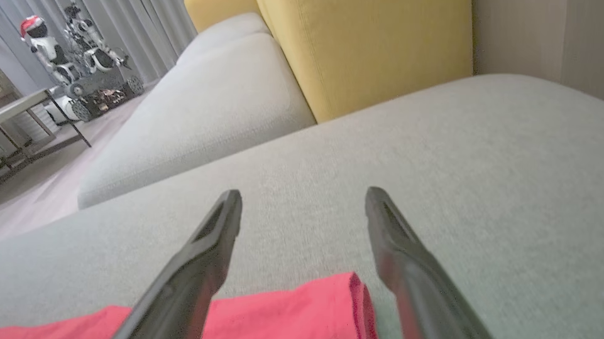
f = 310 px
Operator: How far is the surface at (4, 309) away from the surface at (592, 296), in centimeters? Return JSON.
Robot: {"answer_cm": 52.9}
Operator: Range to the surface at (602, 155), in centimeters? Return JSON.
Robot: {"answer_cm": 25.0}
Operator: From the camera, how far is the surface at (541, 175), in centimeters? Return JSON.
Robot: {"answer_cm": 24.9}
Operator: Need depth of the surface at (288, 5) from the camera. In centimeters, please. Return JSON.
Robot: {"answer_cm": 51.6}
